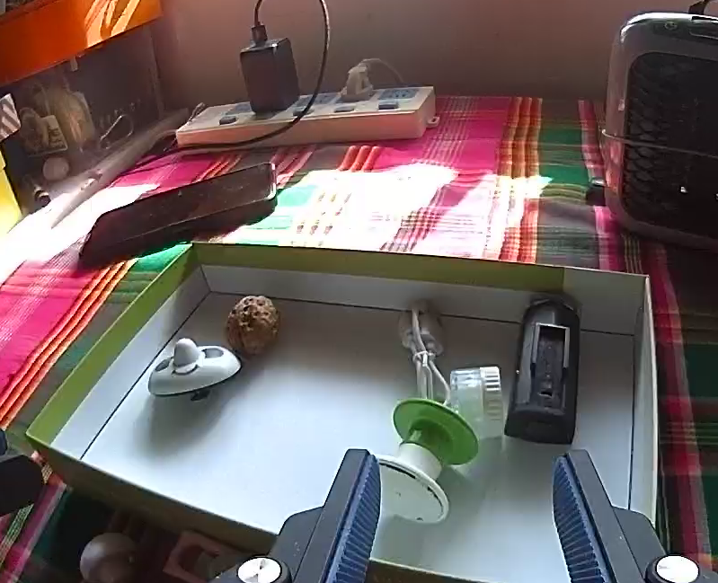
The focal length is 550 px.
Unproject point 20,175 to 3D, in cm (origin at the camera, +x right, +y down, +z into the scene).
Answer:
(-43.0, -14.7, 59.0)

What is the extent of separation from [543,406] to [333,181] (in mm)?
268

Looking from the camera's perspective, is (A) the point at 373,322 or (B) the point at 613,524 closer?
(B) the point at 613,524

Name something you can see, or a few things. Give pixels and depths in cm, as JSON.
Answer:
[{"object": "small desktop fan heater", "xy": [707, 136], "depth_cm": 23.3}]

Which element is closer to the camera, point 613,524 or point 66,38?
point 613,524

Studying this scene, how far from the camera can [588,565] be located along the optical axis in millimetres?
78

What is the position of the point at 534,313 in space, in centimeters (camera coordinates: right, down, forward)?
(7.4, 0.9, 22.6)

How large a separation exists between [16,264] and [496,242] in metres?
0.41

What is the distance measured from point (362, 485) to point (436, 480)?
0.08m

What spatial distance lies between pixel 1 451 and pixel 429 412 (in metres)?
0.17

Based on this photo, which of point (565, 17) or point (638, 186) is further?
point (565, 17)

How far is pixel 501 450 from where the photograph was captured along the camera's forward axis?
0.656 feet

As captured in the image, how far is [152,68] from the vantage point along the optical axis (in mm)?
654

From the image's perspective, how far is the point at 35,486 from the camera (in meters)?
0.16

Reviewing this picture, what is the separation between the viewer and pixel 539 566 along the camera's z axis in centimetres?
15.9

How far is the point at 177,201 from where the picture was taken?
0.42 m

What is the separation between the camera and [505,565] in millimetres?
163

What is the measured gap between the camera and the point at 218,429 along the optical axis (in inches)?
9.29
